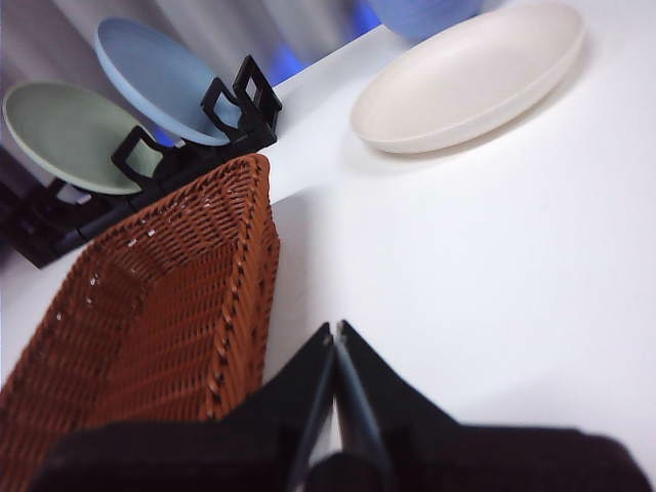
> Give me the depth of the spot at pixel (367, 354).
From the viewpoint of this photo, the spot at pixel (367, 354) is 10.7 cm away.
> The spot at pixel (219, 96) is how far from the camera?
The spot at pixel (219, 96) lies at roughly 62.0 cm from the camera.
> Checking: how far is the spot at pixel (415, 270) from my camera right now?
Along the camera's viewing axis, the spot at pixel (415, 270) is 28.2 cm out.
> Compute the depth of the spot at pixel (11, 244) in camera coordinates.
Measured from the camera, the spot at pixel (11, 244) is 65.0 cm away.
